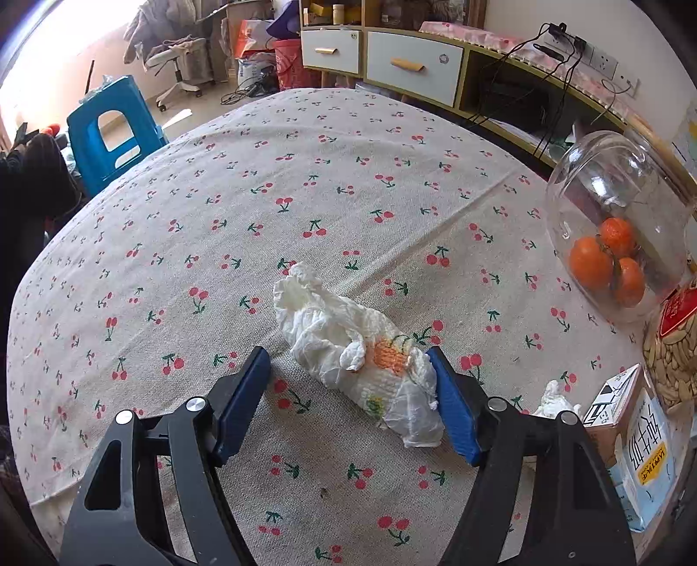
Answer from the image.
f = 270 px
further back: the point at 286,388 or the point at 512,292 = point at 512,292
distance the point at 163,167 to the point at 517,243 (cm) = 35
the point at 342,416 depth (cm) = 11
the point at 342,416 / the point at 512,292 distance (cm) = 12
